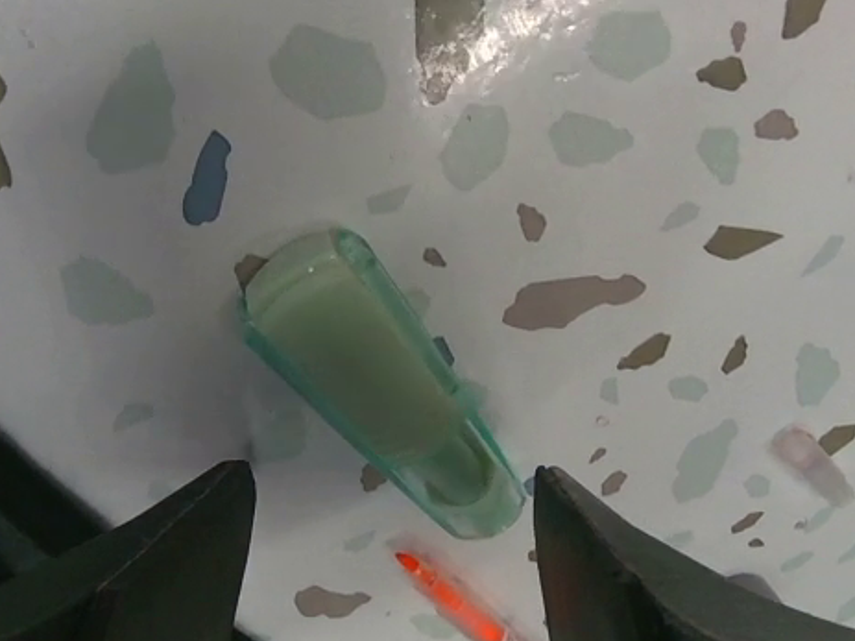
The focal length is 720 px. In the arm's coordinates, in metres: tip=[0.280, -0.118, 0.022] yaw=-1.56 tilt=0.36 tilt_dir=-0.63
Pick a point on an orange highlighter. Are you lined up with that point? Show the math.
Orange highlighter: pixel (475, 619)
Where the gripper would land: (390, 473)
Gap right in the picture: about 0.023 m
Gap up in the picture: about -0.059 m
Picture right, in the arm's axes = (cos(yaw), sin(yaw)) = (cos(-1.56), sin(-1.56)) = (0.011, -1.000)
Picture up, in the arm's axes = (-sin(yaw), cos(yaw)) = (1.000, 0.011)
Move = gap right * picture right + gap up * picture up = 0.023 * (0.011, -1.000) + (-0.059) * (1.000, 0.011) = (-0.059, -0.024) m
Goal = tip + move = (0.280, -0.118) + (-0.059, -0.024) = (0.221, -0.142) m
Length of the move = sqrt((-0.059)^2 + (-0.024)^2) = 0.064 m
Lined up (within 0.02 m)? 0.064 >= 0.02, so no
